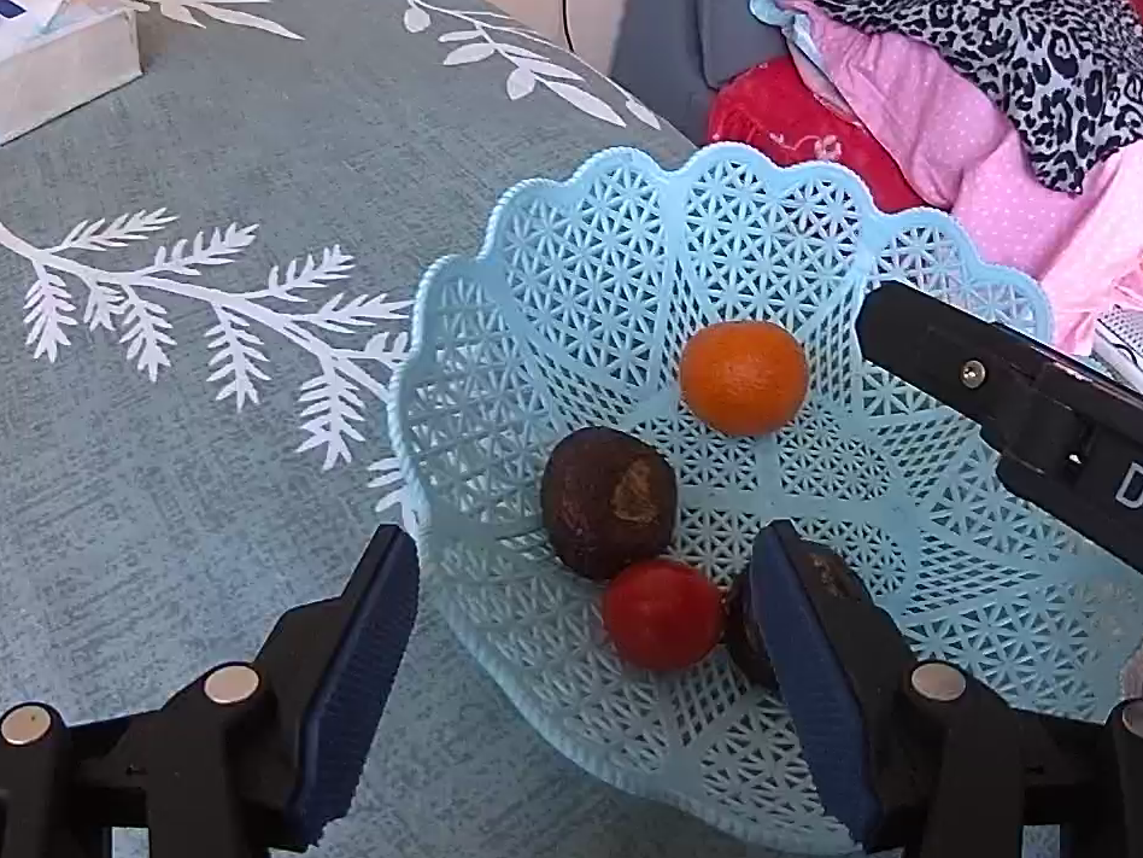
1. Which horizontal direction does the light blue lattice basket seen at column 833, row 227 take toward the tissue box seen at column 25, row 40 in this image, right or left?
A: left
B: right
A
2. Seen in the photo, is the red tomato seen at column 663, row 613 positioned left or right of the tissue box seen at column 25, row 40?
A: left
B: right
B
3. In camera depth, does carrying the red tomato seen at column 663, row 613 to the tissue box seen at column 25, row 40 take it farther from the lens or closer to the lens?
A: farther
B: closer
A
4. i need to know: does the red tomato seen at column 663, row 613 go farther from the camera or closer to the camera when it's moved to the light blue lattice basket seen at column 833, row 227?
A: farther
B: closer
A
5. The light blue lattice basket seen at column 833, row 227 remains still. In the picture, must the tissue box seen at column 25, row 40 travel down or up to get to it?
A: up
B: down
B
